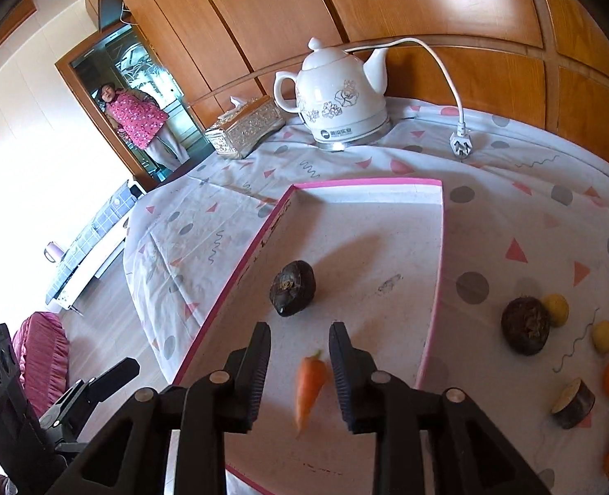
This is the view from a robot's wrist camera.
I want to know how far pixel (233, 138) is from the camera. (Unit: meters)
Pixel (233, 138) sits about 0.536 meters away.
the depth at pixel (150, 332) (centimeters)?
Pixel (150, 332) sits about 31.1 centimeters away.
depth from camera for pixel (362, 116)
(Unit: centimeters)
Somewhere near 35.8 centimeters.
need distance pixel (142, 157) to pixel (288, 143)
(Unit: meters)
They're about 2.475 meters apart.
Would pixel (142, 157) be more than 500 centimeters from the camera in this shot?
No
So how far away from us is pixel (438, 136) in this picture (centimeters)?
32.9 centimeters from the camera.
